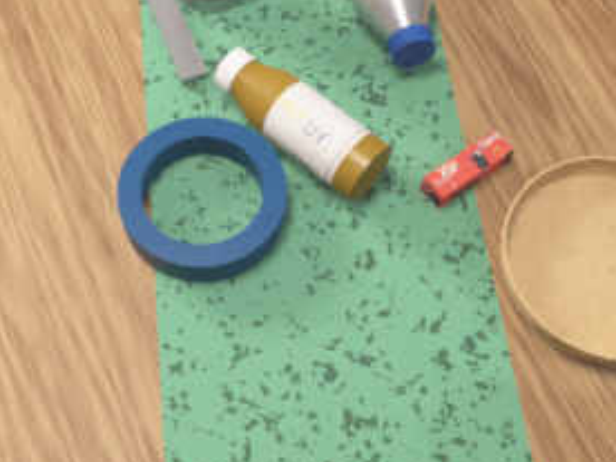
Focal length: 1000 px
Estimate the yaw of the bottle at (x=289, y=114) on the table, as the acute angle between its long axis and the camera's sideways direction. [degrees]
41
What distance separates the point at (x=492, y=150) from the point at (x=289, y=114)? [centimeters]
13.4
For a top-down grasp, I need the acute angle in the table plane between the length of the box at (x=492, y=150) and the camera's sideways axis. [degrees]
37
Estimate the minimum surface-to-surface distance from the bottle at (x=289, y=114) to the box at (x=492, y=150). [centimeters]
2.5
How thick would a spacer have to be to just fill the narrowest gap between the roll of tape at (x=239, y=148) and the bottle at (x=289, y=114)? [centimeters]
0.5
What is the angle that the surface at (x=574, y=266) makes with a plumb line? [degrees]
90
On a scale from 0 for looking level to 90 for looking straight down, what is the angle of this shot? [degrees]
64
